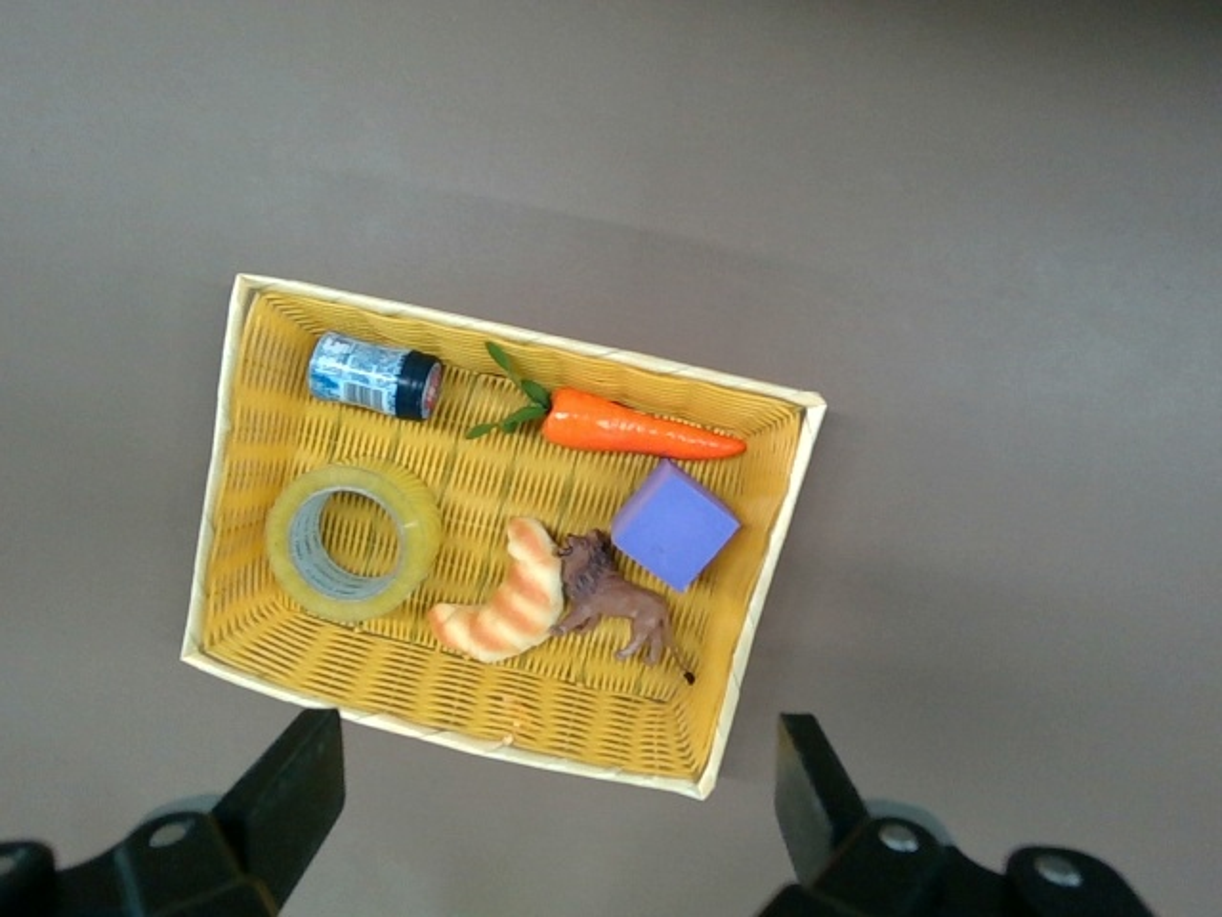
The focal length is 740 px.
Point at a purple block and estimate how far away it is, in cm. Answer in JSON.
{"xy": [673, 526], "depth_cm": 49.4}
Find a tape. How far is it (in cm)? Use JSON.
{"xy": [346, 597], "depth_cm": 52.1}
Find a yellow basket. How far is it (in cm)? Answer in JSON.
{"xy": [566, 707], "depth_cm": 55.1}
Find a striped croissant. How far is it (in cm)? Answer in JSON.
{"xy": [499, 629], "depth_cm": 53.3}
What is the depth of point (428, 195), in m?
0.527
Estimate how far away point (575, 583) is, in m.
0.528
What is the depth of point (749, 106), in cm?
51.2
